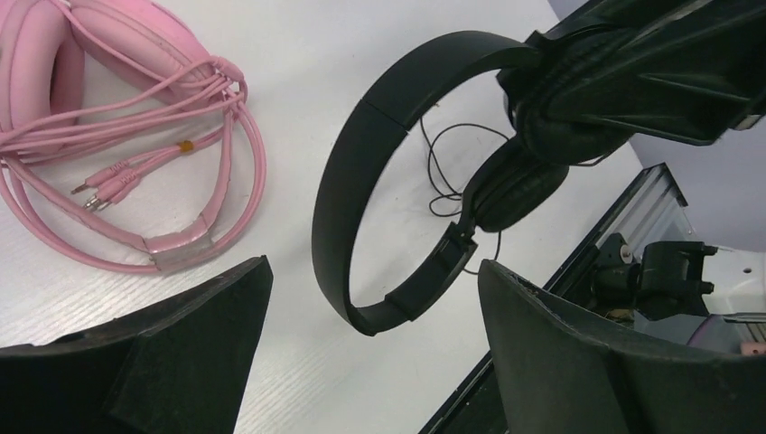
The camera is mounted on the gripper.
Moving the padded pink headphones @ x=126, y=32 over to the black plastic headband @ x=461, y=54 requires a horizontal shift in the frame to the right.
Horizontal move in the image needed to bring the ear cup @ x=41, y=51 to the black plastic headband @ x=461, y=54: right.
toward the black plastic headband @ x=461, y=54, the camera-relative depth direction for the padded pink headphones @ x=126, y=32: closer
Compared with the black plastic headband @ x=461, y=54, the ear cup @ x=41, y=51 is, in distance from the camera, farther.
